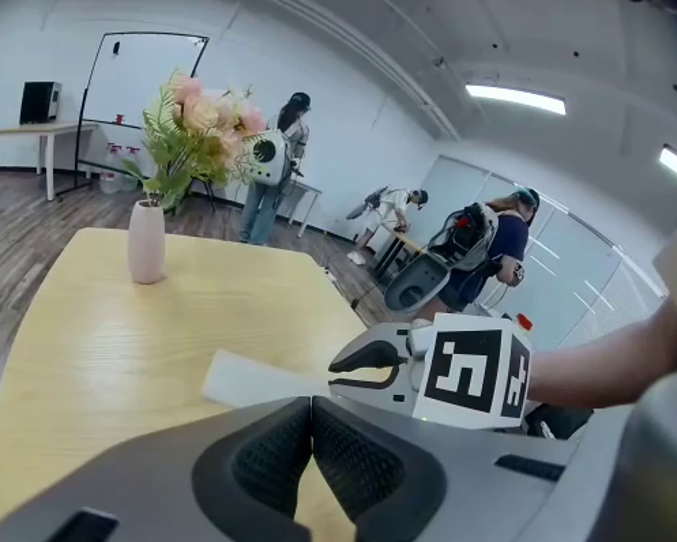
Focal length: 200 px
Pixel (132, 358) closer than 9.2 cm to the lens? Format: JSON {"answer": false}
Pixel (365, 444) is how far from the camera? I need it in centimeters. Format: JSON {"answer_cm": 6.1}
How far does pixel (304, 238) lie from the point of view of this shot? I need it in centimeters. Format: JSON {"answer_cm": 331.4}
